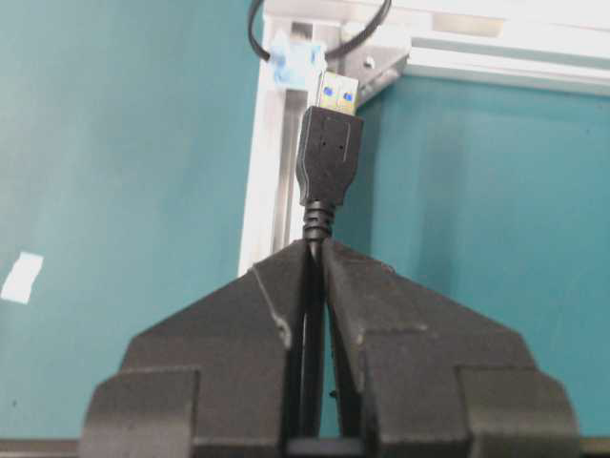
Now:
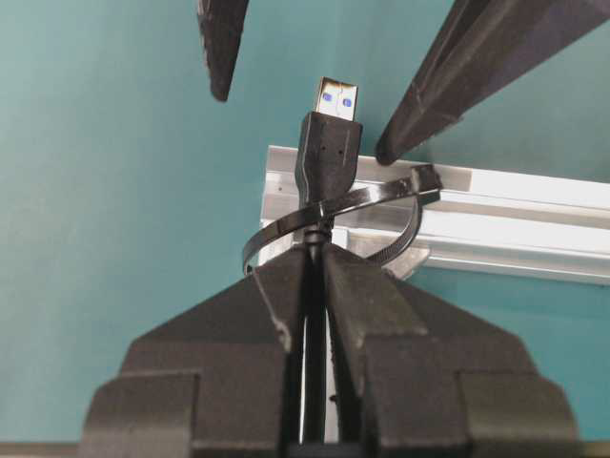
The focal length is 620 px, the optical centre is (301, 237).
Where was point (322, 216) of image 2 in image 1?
moved
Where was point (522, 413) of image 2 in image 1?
on the gripper
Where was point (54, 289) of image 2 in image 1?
[86, 91]
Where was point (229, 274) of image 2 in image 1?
[236, 80]
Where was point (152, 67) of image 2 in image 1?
out of view
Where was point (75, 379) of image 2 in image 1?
[107, 162]
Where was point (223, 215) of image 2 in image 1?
[230, 32]
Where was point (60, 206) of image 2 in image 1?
[88, 24]
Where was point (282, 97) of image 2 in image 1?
out of view
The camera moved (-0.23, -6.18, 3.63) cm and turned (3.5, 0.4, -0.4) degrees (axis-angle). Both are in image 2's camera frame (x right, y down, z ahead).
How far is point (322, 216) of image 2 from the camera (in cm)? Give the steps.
Same point in image 1: it moved, so can't triangulate
Depth by eye ≈ 13.9 cm
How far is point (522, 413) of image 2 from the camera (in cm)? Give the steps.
Same point in image 1: it moves with the camera, so can't triangulate
Depth by eye ≈ 7.8 cm
